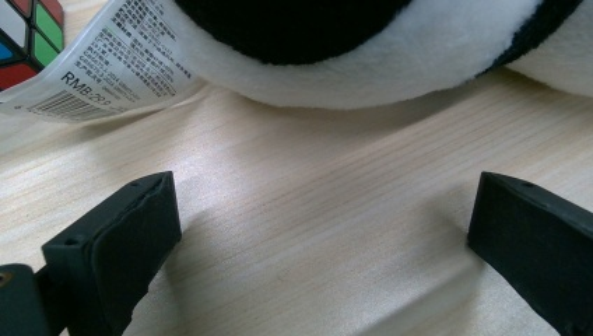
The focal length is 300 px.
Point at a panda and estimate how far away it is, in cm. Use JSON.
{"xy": [344, 53], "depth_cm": 6.0}
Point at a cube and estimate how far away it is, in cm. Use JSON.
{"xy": [31, 17], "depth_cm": 11.6}
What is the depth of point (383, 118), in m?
0.117
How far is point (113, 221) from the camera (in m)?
0.061
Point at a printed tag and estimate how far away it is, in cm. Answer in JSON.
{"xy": [118, 73], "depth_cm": 9.4}
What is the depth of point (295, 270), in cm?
9.3
